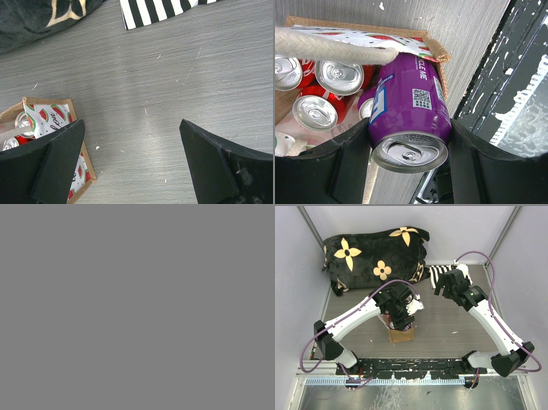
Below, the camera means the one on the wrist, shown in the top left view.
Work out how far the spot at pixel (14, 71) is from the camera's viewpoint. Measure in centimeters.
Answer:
46.6 centimeters.
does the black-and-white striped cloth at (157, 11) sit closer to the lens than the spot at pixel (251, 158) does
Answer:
No.
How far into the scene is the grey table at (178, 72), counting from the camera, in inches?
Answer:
15.5 inches.
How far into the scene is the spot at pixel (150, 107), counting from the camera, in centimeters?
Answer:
40.3 centimeters.
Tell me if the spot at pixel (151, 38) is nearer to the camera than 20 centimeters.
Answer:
No.
